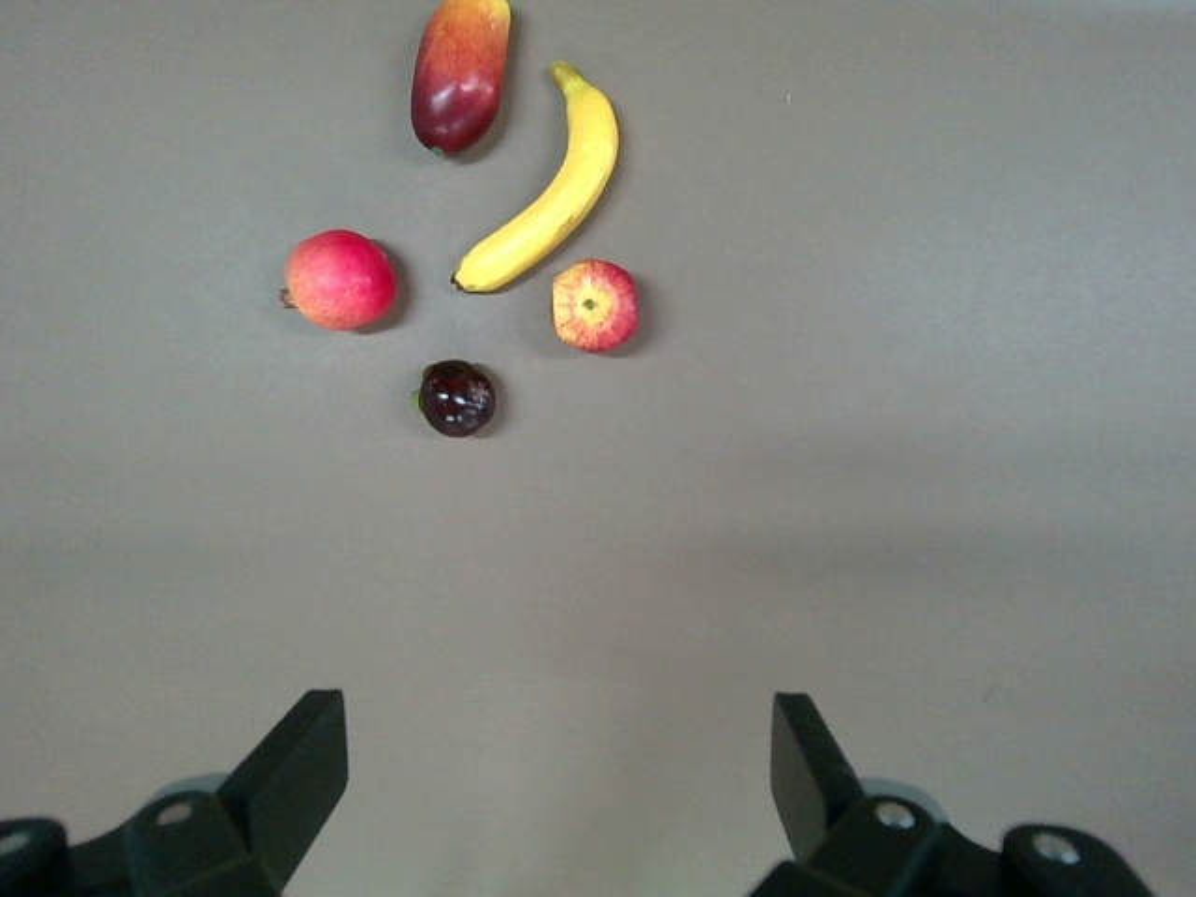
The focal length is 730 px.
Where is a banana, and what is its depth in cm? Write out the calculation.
Pixel: (567, 200)
Edge pixels: (503, 286), (595, 88)
Span in the image = sqrt((595 - 503)**2 + (286 - 88)**2) = 218 px
Physical span ~ 16.5 cm
Depth = focal length * physical span / span in the image = 730 * 16.5 / 218 = 55.3 cm
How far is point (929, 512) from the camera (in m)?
0.606
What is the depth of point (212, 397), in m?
0.610
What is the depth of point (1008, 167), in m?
0.567
